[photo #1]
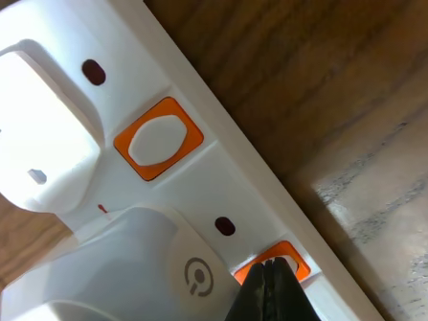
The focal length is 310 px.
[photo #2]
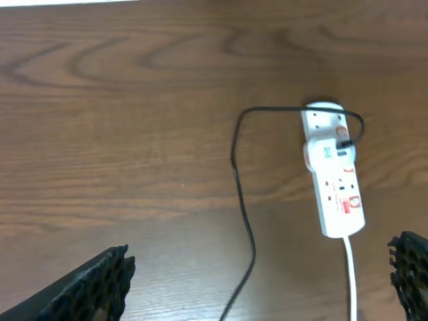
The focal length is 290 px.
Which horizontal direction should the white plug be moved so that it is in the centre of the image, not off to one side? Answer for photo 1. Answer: right
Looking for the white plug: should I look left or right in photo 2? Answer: right
